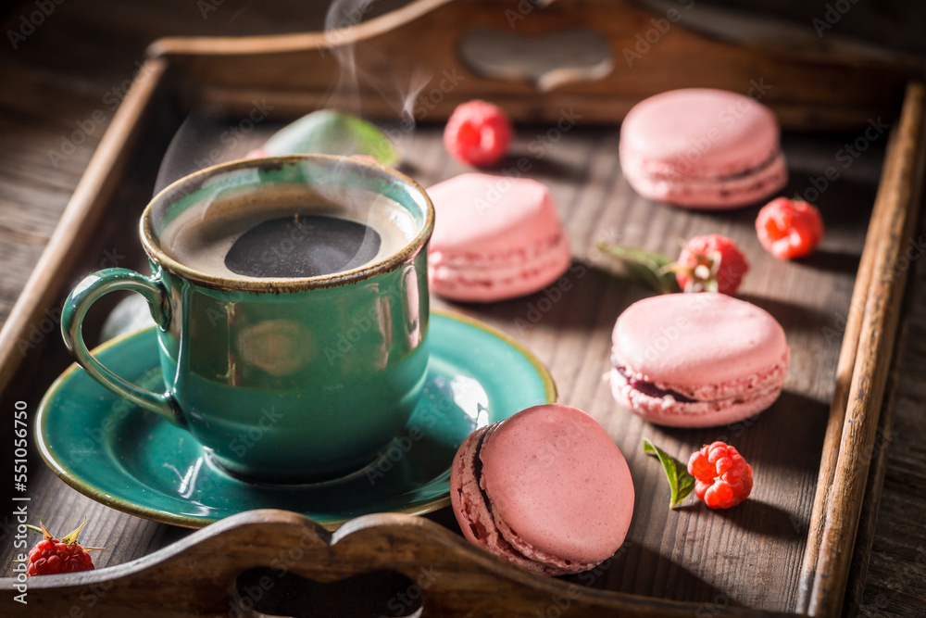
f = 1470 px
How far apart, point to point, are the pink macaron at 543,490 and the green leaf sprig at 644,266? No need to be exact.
15 cm
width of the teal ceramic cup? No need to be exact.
8 cm
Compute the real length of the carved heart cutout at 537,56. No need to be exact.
7 cm
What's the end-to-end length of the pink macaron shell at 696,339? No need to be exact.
5 cm
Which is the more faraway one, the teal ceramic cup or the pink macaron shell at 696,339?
The pink macaron shell
